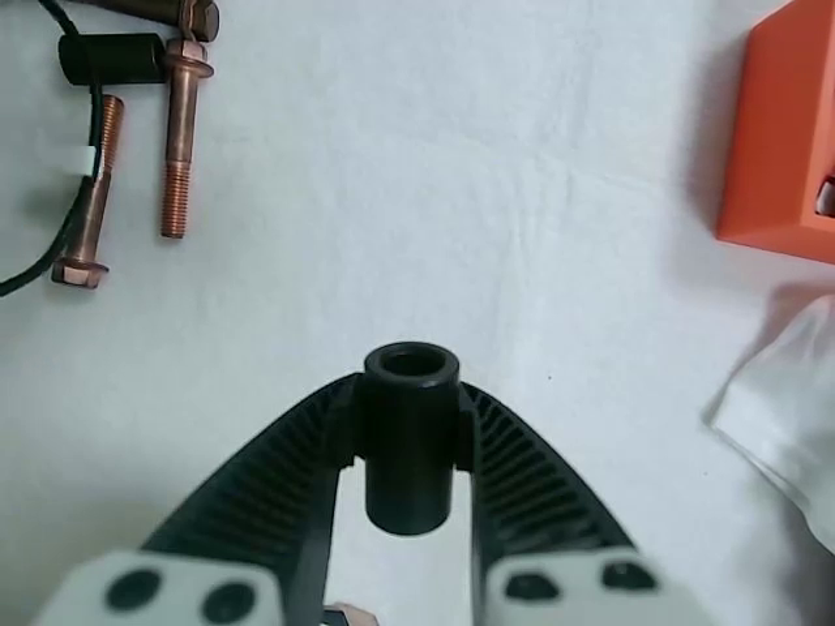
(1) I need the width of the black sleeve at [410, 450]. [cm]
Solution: around 2.1 cm
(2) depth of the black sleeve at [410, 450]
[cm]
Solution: around 12.1 cm
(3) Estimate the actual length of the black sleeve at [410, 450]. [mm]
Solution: around 42 mm
